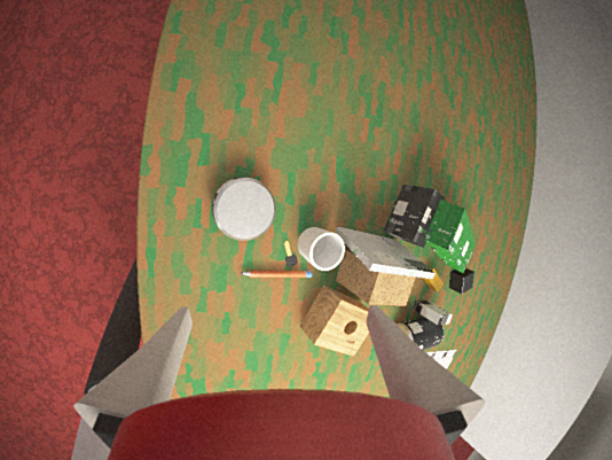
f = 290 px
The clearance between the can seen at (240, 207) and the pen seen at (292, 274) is 5.4 cm.
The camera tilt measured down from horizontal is 63°.
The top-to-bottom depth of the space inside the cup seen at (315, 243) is 4.8 cm.
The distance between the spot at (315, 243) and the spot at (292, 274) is 6.2 cm.
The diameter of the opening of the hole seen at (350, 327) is 2.7 cm.
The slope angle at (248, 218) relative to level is 0°.
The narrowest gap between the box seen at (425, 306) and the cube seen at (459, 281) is 8.0 cm.
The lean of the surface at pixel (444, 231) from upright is 22°.
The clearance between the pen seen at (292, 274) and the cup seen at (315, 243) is 2.0 cm.
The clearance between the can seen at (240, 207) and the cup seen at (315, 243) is 6.1 cm.
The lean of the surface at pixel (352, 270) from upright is 0°.
